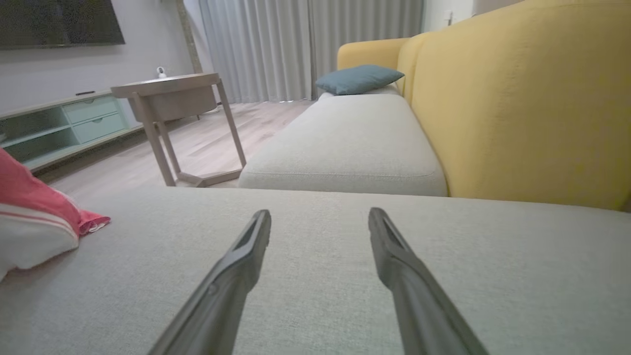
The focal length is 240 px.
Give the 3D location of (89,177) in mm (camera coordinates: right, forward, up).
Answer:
(-1632, 1700, 143)

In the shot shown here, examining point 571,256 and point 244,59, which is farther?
point 244,59

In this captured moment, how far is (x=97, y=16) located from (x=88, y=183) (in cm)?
170.7

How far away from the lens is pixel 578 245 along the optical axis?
0.941ft

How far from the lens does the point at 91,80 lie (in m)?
2.17

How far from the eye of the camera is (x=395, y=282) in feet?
0.26

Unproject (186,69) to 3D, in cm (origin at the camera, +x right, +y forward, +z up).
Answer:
(-177.2, 327.8, 174.7)

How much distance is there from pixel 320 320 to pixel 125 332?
19.7 centimetres

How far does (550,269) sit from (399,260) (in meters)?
0.30

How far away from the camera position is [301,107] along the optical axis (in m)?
3.25

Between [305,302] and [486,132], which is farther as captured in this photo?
[486,132]

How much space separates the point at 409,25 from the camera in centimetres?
304.9

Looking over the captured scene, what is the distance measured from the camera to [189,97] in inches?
40.88

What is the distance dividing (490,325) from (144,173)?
2.01 m

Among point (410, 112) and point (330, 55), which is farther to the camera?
point (330, 55)

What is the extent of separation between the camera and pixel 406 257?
81mm

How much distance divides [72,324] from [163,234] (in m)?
0.15

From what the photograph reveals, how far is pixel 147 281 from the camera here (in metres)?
0.29

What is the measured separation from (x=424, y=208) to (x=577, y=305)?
0.20 meters

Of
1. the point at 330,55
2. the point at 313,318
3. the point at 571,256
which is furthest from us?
the point at 330,55

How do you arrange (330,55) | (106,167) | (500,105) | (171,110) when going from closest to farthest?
(500,105)
(171,110)
(106,167)
(330,55)

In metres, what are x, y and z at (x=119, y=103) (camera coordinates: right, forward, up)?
(-1.732, 2.085, 0.824)

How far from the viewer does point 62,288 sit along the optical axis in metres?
0.29
